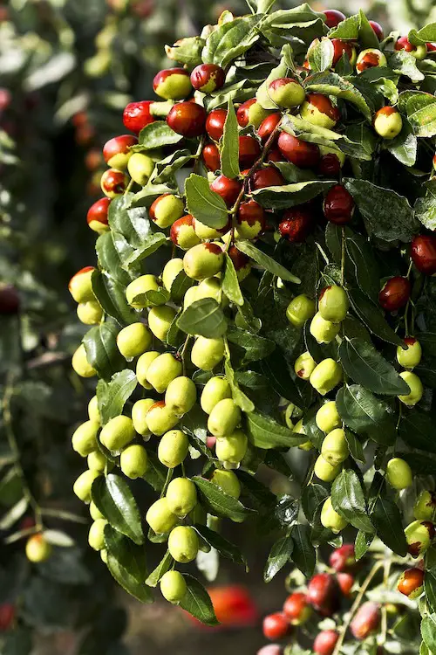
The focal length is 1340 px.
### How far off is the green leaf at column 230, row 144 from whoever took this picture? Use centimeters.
84.0 cm

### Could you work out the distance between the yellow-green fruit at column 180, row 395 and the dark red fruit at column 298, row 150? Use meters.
0.174 m

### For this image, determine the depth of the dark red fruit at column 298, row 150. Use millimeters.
863 mm

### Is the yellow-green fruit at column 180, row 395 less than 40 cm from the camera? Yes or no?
no

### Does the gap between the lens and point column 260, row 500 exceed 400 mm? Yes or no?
yes

